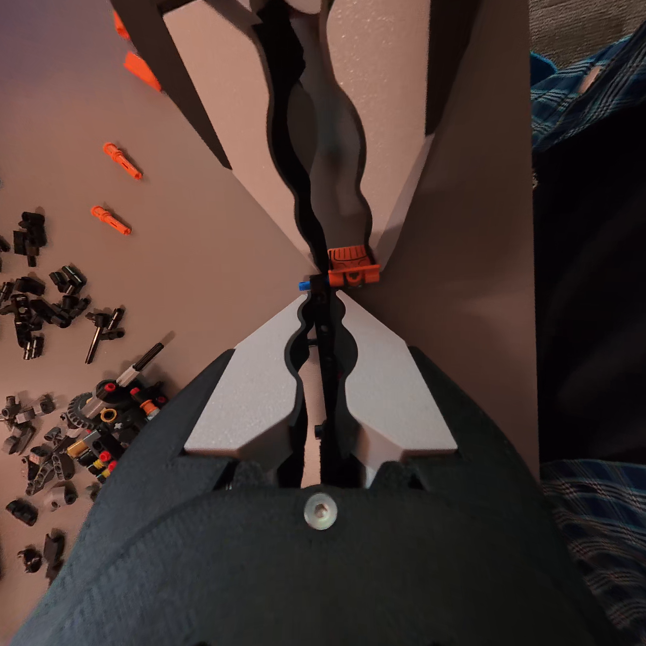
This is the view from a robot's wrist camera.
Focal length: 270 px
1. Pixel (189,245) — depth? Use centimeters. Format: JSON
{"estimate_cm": 16.7}
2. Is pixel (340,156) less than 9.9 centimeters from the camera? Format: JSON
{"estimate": false}
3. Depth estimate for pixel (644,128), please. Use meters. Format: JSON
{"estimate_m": 0.127}
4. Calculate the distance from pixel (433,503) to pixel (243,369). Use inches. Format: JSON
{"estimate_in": 2.4}
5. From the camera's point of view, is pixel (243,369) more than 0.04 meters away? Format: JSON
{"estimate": true}
